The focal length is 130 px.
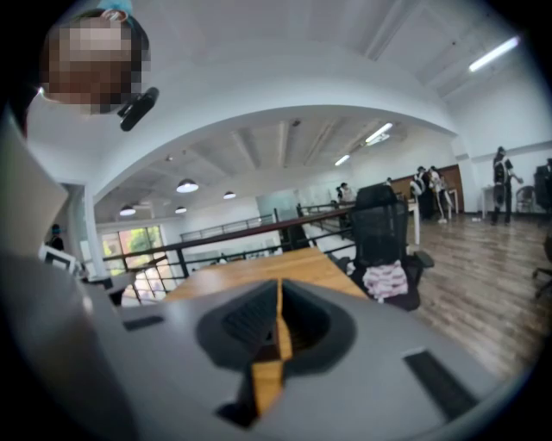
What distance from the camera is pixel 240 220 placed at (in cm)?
666.2

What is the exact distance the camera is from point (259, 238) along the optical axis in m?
6.01

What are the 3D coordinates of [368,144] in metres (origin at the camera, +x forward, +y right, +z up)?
(3.734, 3.151, 2.523)

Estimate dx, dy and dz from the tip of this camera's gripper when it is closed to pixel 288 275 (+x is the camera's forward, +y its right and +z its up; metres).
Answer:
(0.551, 0.054, -0.269)

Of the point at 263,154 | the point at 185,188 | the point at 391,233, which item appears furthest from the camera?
the point at 263,154

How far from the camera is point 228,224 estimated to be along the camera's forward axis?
6.59 meters

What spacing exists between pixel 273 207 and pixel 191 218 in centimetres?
480.3

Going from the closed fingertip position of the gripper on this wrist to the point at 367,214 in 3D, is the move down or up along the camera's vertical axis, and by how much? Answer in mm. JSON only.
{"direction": "up", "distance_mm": 56}

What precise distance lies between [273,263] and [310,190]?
6.03 meters

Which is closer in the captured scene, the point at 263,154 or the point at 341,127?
the point at 341,127

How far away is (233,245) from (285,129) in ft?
17.46

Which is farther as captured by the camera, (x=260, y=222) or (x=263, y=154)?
(x=260, y=222)

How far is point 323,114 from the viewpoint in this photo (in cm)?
130.5

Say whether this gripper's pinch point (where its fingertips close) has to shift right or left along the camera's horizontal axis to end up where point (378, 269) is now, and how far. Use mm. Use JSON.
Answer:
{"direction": "right", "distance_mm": 821}

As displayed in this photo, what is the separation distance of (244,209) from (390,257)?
6.45 metres

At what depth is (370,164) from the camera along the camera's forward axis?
4.67 m

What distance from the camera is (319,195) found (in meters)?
6.39

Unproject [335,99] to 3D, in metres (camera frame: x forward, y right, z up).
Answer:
(1.146, 0.657, 1.360)

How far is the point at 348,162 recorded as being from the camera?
611.7 centimetres

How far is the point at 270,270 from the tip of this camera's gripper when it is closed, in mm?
703

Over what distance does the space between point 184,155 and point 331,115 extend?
179.92 inches

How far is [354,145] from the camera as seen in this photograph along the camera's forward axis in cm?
475.0

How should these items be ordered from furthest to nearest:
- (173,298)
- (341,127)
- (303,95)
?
(341,127) → (303,95) → (173,298)

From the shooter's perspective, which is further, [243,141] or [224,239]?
[243,141]

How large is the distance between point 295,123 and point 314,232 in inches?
157.81

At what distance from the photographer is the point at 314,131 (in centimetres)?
402.7

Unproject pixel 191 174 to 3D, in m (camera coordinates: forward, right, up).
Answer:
(5.106, -3.999, 1.862)
